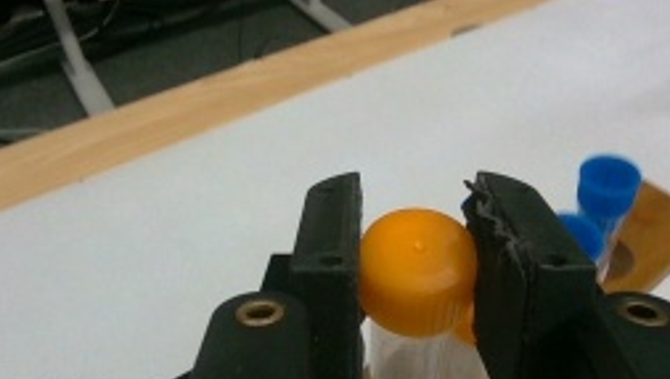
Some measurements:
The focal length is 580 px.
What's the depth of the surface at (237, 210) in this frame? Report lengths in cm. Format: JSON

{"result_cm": 33.0}

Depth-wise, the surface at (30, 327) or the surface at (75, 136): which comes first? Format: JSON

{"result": "surface at (30, 327)"}

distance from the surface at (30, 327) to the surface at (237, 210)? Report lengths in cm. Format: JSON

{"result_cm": 11.7}

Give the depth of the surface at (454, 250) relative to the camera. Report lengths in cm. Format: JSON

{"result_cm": 8.9}

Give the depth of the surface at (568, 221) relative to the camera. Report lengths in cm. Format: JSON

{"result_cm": 13.4}

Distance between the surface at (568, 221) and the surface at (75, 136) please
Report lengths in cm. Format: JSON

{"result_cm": 38.2}

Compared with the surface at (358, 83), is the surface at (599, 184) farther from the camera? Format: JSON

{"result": false}

